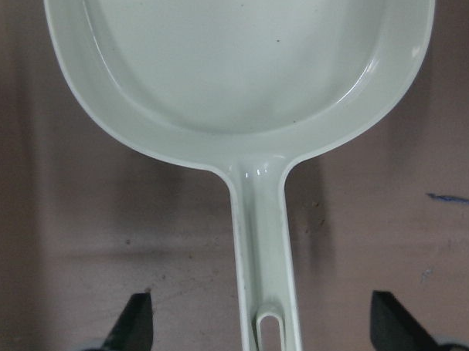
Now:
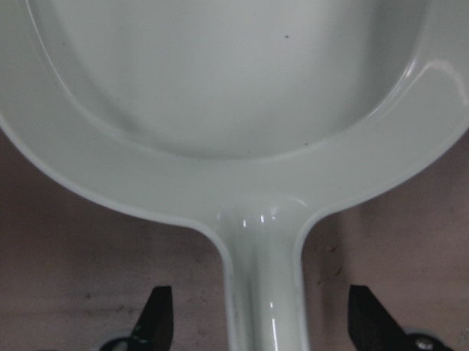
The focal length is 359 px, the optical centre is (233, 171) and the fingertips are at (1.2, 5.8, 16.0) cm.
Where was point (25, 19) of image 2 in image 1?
[85, 30]
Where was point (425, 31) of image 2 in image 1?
[380, 35]
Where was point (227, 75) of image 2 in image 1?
[234, 71]
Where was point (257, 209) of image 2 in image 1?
[255, 165]
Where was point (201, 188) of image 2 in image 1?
[215, 151]
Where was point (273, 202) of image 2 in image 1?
[266, 159]
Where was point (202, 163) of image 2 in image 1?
[216, 137]
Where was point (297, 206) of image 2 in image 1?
[281, 159]
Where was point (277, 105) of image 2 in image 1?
[272, 92]
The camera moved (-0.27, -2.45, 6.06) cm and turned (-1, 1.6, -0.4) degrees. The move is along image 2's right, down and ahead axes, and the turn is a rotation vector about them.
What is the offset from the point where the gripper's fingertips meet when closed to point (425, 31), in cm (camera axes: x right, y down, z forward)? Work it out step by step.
Same point in image 1: (380, 35)
Lens distortion: small
With the camera's turn undone = (380, 35) rotated by (1, -1.6, 0.4) degrees = (370, 30)
Shift in x = 370 - 425 = -55 px
Pixels from centre = 370 - 233 = 137 px
Depth = (focal length * move right - pixels from centre * move ahead) / shift = (359 * (-0.27) - 137 * 6.06) / (-55) = (-96.93 - 830.22) / (-55) = -927.15 / (-55) = 16.9 cm
Right of the camera = (x - centre x) * depth / focal length = (425 - 233) * 16.9 / 359 = 9.0 cm
Down from the camera = (y - centre y) * depth / focal length = (31 - 171) * 16.9 / 359 = -6.6 cm
From the fingertips = (right, down, depth) - fingertips = (9.0, -6.6, 16.9) - (1.2, 5.8, 16.0) = (7.8, -12.4, 0.9) cm
Between the fingers? no
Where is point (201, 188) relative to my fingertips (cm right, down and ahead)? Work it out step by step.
Same point in image 1: (215, 151)
Lens distortion: small
With the camera's turn undone = (215, 151) rotated by (1, -1.6, 0.4) degrees = (205, 145)
Shift in y = 145 - 188 = -43 px
Pixels from centre = 145 - 171 = -26 px
Depth = (focal length * move down - pixels from centre * move ahead) / shift = (359 * (-2.45) - (-26) * 6.06) / (-43) = (-879.55 - (-157.56)) / (-43) = -721.99 / (-43) = 16.8 cm
Right of the camera = (x - centre x) * depth / focal length = (201 - 233) * 16.8 / 359 = -1.5 cm
Down from the camera = (y - centre y) * depth / focal length = (188 - 171) * 16.8 / 359 = 0.8 cm
From the fingertips = (right, down, depth) - fingertips = (-1.5, 0.8, 16.8) - (1.2, 5.8, 16.0) = (-2.7, -5.0, 0.8) cm
Between the fingers? no
